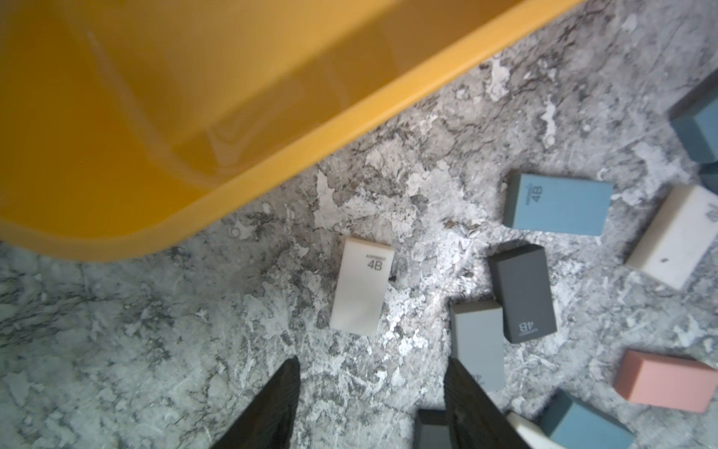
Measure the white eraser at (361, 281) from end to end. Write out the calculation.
True size ≈ 4.5 cm
Edges: (351, 333), (370, 242)
Apparent size = √((370 - 351)² + (333 - 242)²) = 93 px
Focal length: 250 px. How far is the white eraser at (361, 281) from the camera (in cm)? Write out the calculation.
Depth = focal length · true size / apparent size = 250 · 4.5 / 93 = 12.1 cm
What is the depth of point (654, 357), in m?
0.14
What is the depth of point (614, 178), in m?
0.12
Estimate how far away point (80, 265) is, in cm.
13.0
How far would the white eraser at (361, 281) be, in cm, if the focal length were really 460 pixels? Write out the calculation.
Depth = focal length · true size / apparent size = 460 · 4.5 / 93 = 22.3 cm
